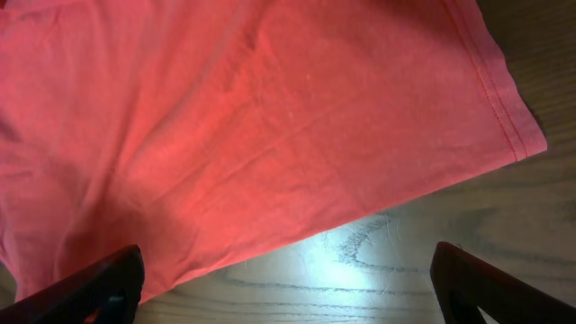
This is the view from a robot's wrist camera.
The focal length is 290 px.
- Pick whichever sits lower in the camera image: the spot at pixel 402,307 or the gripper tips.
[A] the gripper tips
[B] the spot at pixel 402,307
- [B]
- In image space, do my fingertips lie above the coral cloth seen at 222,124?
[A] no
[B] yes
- [A]
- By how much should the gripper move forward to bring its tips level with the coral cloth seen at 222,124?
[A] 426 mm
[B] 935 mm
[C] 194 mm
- [C]
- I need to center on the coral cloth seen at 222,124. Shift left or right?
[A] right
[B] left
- [B]
